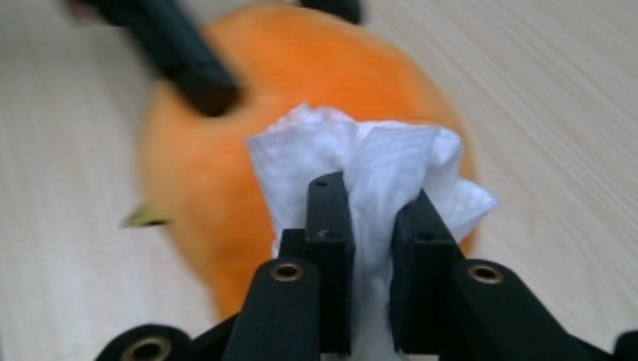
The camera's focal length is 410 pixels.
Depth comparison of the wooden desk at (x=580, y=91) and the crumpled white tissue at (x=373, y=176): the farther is the wooden desk.
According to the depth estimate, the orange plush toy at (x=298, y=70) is 11.7 centimeters from the camera.
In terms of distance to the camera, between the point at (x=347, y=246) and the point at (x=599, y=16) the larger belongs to the point at (x=599, y=16).
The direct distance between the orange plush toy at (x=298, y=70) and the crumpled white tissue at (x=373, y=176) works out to 4.6 centimeters.
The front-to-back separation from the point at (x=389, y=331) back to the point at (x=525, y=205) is 13.8 centimeters.
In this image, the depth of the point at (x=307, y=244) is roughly 7.2 centimeters.
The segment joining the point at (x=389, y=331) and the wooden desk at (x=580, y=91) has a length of 26.8 centimeters.
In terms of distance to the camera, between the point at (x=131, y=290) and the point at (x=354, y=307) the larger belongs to the point at (x=131, y=290).
